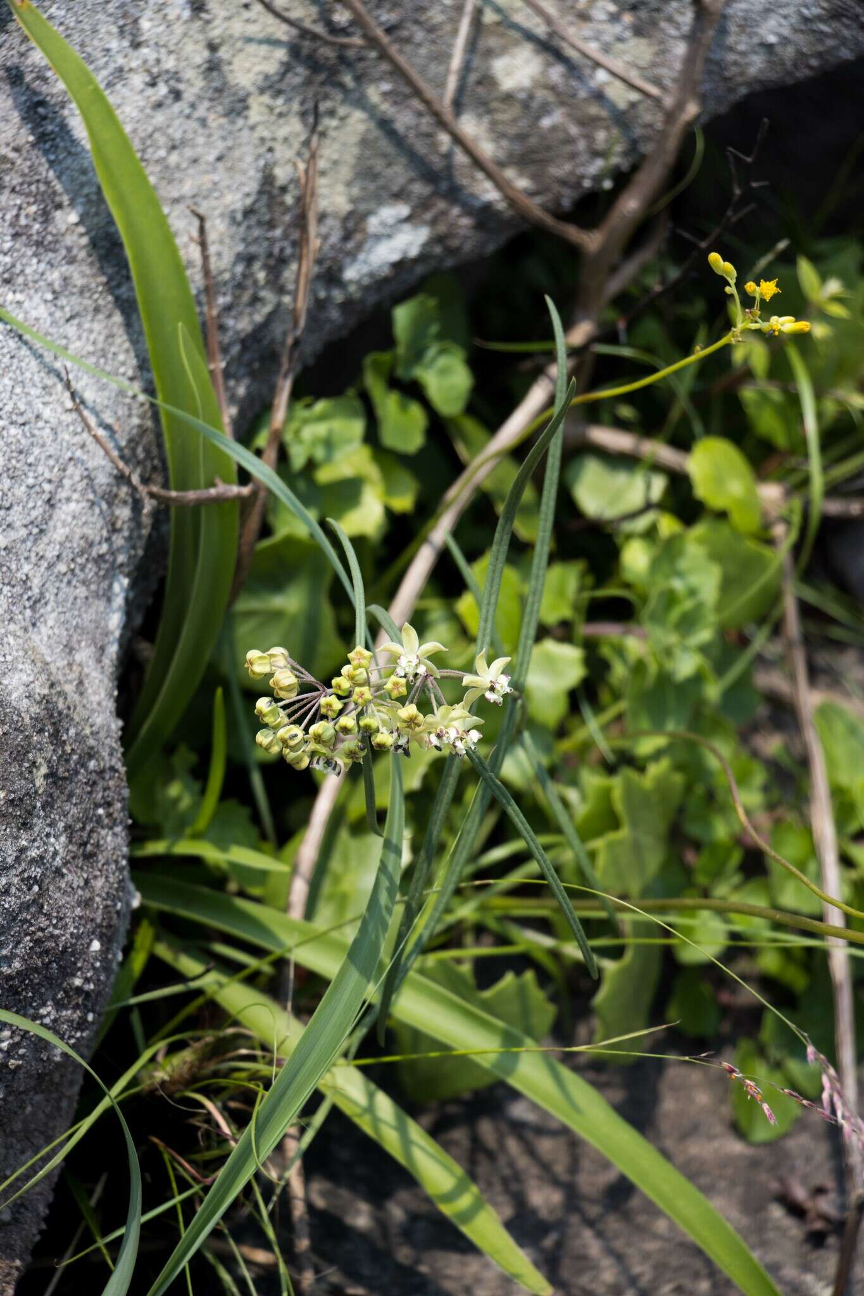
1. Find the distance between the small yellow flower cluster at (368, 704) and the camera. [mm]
241 millimetres
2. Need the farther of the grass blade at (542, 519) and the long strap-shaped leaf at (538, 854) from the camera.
the grass blade
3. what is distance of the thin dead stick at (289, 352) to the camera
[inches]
13.6 inches
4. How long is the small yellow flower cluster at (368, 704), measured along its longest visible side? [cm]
5.1 centimetres
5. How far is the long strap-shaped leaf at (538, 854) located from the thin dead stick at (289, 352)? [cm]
16.8 centimetres
